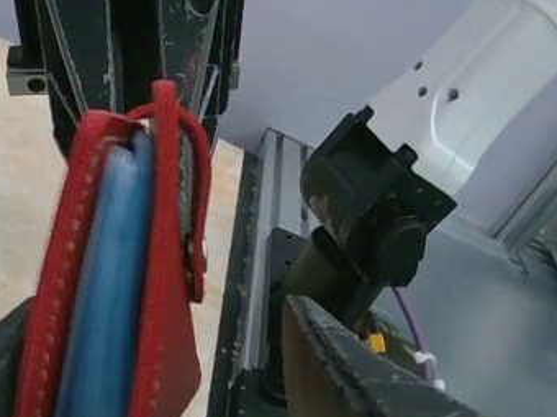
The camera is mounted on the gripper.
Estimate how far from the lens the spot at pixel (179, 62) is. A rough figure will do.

Relative to the camera, the spot at pixel (179, 62) sits at a depth of 187 millimeters.

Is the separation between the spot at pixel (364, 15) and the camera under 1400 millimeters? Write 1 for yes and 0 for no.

1

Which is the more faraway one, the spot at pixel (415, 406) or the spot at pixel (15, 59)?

When the spot at pixel (415, 406) and the spot at pixel (15, 59) are compared by camera distance, the farther is the spot at pixel (15, 59).

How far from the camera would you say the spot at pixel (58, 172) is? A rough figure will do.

The spot at pixel (58, 172) appears at a camera distance of 532 millimeters.

